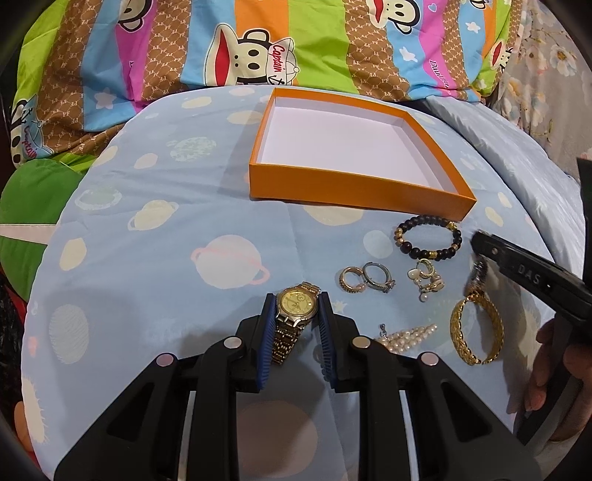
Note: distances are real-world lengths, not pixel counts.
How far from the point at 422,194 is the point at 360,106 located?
20.2cm

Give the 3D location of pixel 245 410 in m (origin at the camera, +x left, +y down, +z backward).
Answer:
(0.026, 0.087, -0.091)

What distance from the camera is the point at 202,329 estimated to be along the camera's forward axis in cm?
11.4

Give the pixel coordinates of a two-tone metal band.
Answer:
[295, 314]

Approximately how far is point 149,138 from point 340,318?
0.294 meters

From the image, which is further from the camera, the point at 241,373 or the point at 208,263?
the point at 208,263

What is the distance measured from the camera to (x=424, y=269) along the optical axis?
15.1 centimetres

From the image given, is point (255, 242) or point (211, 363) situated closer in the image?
point (211, 363)

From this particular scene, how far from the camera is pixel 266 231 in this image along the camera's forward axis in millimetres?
158

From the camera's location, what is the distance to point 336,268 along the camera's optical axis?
14.6 centimetres

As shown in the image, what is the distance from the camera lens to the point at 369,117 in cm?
29.7

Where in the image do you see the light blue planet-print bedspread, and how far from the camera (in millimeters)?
(148, 241), 142 millimeters

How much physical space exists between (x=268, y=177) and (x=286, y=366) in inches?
4.82

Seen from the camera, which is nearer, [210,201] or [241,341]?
[241,341]

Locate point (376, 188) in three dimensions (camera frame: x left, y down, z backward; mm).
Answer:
(-62, -40, -163)

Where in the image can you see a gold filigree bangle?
(477, 330)

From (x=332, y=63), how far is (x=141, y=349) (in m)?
0.618

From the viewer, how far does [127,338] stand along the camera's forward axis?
0.330 ft

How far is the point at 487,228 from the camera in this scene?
0.631 feet

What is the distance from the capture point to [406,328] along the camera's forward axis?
0.124m
